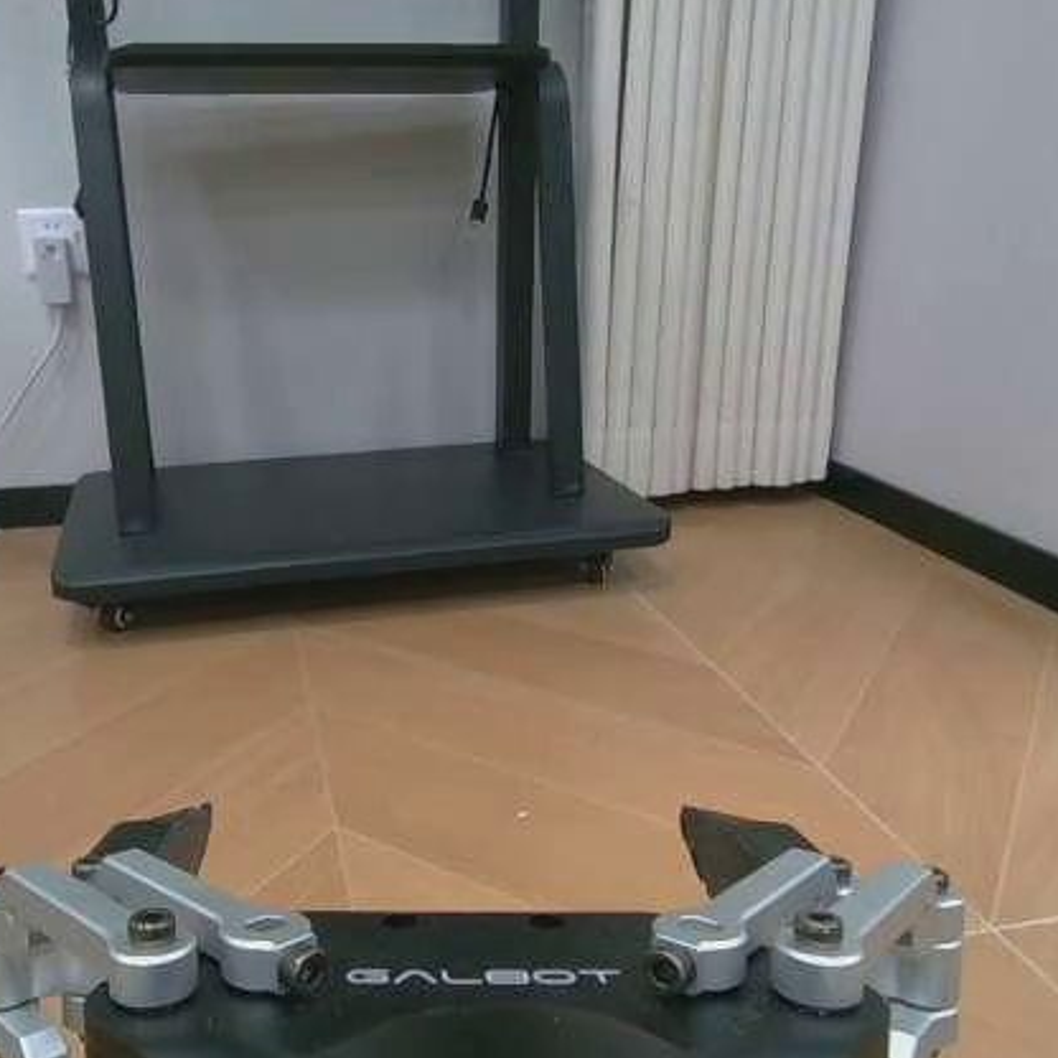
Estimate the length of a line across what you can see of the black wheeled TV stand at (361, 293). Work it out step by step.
Real span ≈ 56.1 cm
Edge pixels: (361, 44), (361, 576)
Apparent span = 576 - 44 = 532 px
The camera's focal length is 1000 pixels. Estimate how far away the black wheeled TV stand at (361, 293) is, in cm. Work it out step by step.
Depth = focal length · real span / apparent span = 1000 · 56.1 / 532 = 105.5 cm
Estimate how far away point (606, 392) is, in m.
1.376
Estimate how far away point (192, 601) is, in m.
1.178
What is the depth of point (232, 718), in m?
0.918
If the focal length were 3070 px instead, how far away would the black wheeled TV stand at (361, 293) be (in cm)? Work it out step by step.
Depth = focal length · real span / apparent span = 3070 · 56.1 / 532 = 323.7 cm
